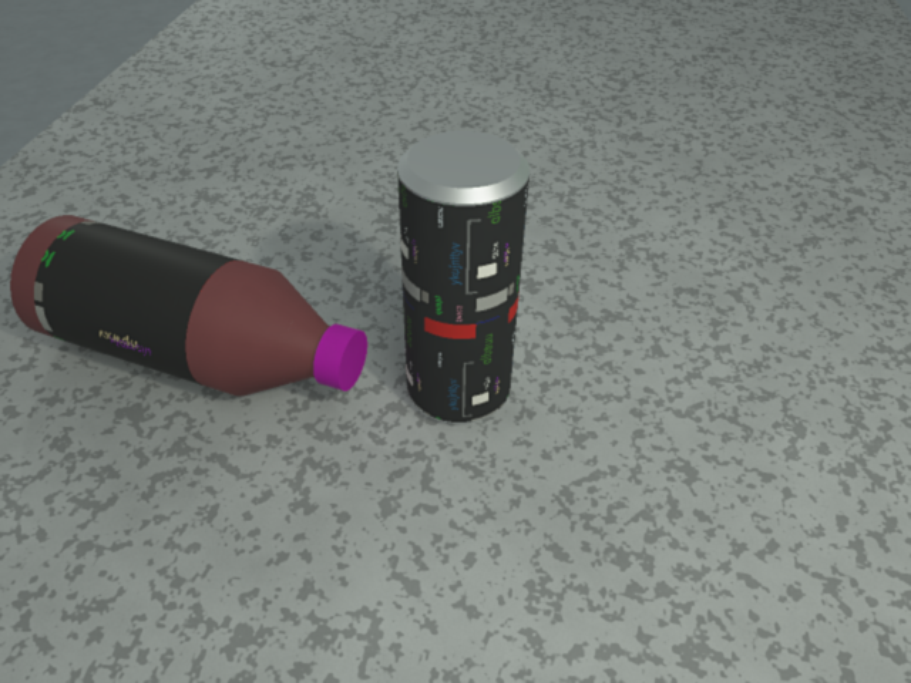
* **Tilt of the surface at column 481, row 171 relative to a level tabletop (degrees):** 0°
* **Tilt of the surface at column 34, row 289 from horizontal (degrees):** 60°
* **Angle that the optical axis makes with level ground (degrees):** 43°
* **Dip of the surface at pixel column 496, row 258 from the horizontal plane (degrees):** 90°
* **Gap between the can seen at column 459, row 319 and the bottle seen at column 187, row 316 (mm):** 18 millimetres
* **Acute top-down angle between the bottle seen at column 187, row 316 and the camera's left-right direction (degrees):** 21°
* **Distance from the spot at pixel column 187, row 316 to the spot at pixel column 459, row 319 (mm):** 126 millimetres
